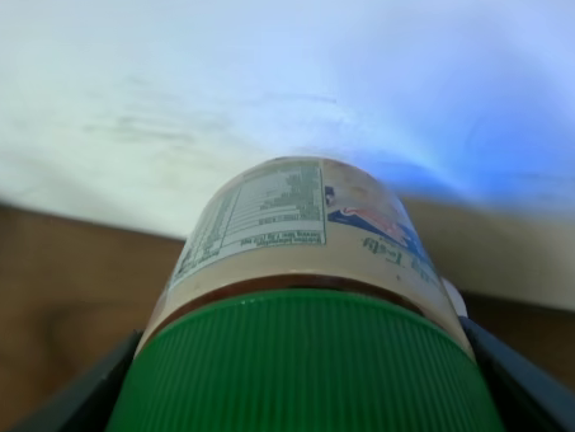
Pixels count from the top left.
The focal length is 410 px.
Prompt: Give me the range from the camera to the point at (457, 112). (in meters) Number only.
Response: 0.177

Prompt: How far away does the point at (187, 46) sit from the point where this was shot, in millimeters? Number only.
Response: 191

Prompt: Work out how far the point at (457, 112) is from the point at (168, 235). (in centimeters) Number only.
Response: 29.0

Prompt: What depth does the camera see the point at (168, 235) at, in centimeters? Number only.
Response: 39.0

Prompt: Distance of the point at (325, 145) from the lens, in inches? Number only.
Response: 8.8

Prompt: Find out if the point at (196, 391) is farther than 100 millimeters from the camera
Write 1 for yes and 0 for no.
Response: 0

